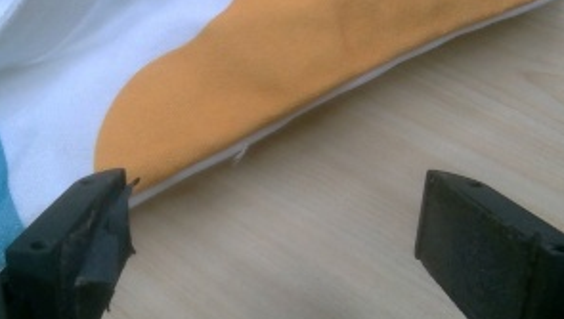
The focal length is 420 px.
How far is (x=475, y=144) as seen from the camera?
17.4cm

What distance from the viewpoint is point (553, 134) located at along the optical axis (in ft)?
0.587

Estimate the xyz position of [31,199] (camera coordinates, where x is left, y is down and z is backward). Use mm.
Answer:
(90, 14, -139)

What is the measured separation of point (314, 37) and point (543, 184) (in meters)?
0.103

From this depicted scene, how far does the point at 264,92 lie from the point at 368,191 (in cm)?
5.4

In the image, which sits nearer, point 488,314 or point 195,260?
point 488,314

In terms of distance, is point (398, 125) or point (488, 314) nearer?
point (488, 314)

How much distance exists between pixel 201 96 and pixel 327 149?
54mm

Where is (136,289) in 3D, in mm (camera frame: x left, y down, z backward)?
(48, 43, -133)

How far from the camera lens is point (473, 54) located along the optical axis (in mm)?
199

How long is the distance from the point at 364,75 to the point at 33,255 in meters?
0.146

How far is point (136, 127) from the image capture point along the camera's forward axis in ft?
0.488

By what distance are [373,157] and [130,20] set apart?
12.0cm

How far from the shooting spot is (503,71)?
0.195 meters

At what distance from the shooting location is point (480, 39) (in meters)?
0.205

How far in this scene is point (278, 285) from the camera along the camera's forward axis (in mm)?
139

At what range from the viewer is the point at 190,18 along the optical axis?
17.7 cm

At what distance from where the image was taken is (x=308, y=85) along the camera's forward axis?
0.167 metres

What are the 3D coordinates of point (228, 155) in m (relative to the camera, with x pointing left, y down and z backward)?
(0.021, -0.001, -0.156)

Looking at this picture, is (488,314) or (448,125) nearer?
(488,314)

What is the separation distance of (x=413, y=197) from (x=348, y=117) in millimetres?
41
